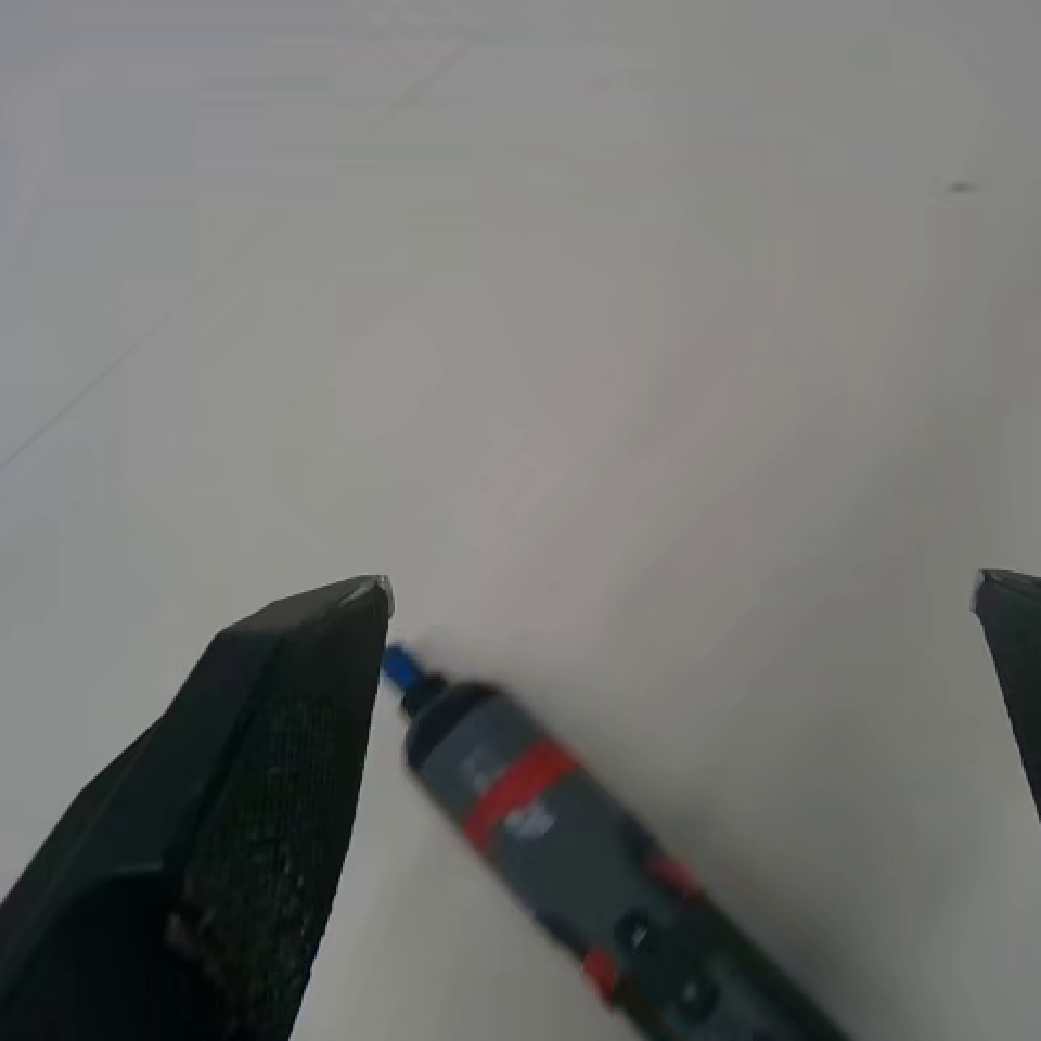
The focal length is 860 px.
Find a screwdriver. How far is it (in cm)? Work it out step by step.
Location: (571, 836)
Edge pixels: (536, 920), (638, 823)
Size in pixels = √((638 − 536)² + (920 − 823)²) = 141 px
Real size ≈ 2.9 cm
Distance from the camera = focal length × real size / size in pixels = 860 × 2.9 / 141 = 17.7 cm
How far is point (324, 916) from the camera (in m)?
0.080
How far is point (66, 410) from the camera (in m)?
0.323
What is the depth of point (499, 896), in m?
0.202
